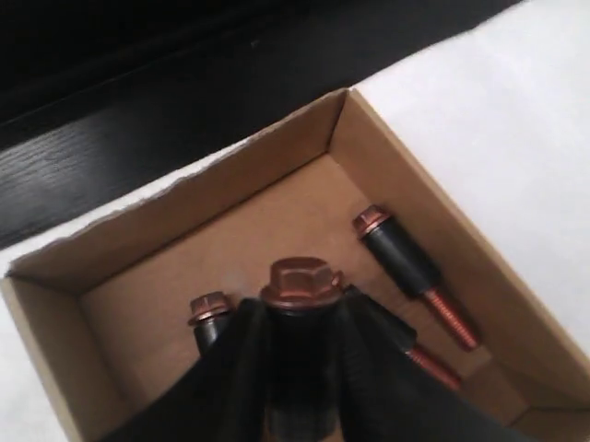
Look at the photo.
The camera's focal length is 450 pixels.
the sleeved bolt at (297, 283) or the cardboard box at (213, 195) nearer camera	sleeved bolt
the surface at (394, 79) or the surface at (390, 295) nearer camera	surface at (390, 295)
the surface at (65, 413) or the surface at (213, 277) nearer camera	surface at (65, 413)
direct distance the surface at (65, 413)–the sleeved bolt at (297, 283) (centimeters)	7.8
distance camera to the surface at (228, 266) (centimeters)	18.4
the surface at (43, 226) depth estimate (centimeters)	18.5
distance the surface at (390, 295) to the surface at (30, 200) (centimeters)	15.2
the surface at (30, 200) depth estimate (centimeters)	18.9
